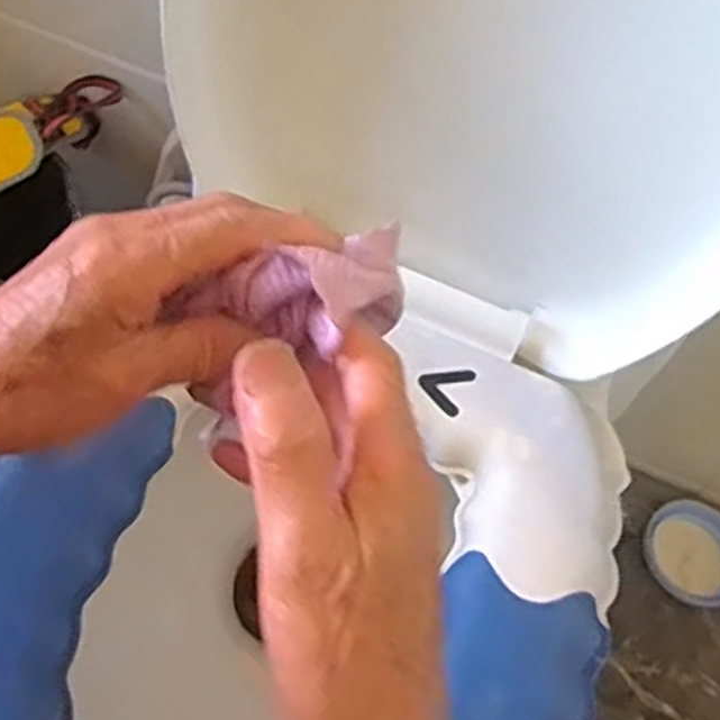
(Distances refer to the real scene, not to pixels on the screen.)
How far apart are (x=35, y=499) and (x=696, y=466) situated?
74.3cm

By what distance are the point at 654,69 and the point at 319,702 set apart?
375 mm

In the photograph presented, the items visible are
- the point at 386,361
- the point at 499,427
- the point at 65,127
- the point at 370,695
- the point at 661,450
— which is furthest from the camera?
the point at 661,450

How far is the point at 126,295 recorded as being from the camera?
0.292m

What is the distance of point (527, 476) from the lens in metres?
0.566

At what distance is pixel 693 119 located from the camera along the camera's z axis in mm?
481

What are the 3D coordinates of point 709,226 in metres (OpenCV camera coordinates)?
(0.190, -0.074, 0.502)

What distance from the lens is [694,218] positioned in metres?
0.507

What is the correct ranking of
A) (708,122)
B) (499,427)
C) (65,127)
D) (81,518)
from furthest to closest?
1. (65,127)
2. (499,427)
3. (81,518)
4. (708,122)

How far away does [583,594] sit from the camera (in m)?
0.537

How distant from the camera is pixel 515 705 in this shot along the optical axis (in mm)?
505

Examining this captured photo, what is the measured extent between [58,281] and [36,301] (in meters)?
0.010

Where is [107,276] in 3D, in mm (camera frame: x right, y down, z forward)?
(-82, -27, 287)

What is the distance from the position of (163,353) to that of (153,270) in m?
0.030

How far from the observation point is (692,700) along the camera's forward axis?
0.943m

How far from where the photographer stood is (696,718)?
0.935 m

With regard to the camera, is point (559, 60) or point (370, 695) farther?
point (559, 60)

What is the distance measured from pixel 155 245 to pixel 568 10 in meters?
0.307

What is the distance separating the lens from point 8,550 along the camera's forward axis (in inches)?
19.81

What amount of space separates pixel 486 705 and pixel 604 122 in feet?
1.069

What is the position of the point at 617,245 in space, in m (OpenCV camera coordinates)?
(0.154, -0.070, 0.550)

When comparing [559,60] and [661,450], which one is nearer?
[559,60]
